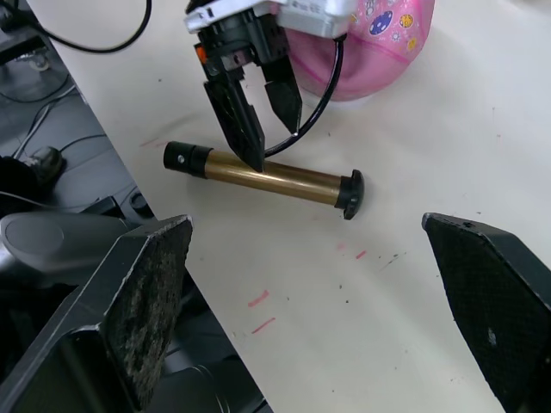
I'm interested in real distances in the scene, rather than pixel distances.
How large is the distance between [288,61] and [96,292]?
0.239 meters

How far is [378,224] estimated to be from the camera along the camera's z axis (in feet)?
1.036

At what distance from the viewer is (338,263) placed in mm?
299

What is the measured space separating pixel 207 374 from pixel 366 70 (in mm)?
386

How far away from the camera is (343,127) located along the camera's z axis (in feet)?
1.207

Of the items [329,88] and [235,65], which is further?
[329,88]

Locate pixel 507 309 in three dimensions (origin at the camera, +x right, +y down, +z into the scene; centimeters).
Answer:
(4.7, 2.2, 6.7)

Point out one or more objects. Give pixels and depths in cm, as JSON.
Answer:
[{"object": "thin black hose", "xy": [328, 93], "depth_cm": 30.1}]

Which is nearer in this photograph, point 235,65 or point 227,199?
point 235,65

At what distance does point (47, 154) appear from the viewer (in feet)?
3.730

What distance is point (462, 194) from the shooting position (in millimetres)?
330

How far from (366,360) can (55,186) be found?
1.191m

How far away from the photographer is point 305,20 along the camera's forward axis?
8.41 inches

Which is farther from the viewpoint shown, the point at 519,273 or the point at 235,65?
the point at 235,65

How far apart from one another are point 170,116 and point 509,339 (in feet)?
1.230

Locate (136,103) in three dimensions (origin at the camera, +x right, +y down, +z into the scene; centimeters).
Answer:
(-16.3, -11.5, 39.0)

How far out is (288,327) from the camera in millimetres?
275

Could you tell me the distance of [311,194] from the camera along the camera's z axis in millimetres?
307
